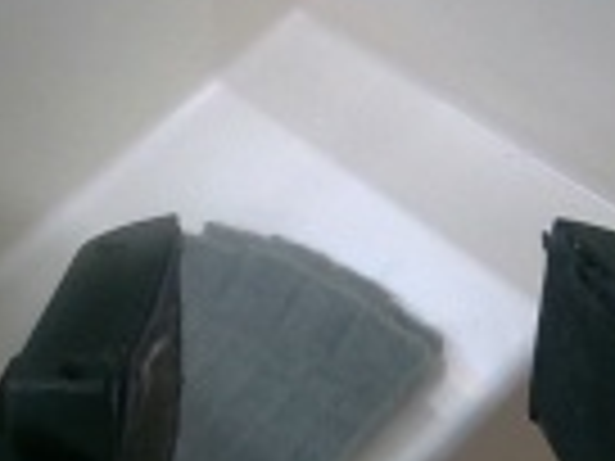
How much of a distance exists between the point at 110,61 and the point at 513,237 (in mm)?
149

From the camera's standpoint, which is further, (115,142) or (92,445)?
(115,142)

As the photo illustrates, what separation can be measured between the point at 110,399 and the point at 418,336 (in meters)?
0.229

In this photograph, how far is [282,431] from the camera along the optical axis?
283mm

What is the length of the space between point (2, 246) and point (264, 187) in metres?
0.095

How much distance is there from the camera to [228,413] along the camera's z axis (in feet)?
0.945

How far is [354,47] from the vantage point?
1.232ft

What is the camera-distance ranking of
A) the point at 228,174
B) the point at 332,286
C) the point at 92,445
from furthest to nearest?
the point at 228,174, the point at 332,286, the point at 92,445

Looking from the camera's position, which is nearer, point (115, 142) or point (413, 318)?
point (413, 318)

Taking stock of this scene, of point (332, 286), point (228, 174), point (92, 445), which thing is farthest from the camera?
point (228, 174)

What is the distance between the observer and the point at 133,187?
357mm

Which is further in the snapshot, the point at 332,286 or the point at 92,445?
the point at 332,286

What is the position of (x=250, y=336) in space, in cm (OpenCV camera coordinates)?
(-1.7, 3.3, 29.9)

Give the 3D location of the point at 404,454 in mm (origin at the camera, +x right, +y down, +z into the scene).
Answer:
(28, 65, 284)

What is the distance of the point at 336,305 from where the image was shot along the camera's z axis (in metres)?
0.299

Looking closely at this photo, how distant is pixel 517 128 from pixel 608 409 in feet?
0.838

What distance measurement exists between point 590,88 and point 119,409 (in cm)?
25.0

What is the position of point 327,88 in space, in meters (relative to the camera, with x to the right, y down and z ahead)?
(0.007, -0.053, 0.369)

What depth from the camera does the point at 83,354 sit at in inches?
2.89

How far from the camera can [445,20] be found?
32.6 centimetres

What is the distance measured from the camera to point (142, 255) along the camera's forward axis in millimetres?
92

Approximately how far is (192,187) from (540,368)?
25.9 cm

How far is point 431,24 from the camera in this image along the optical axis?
0.332 metres
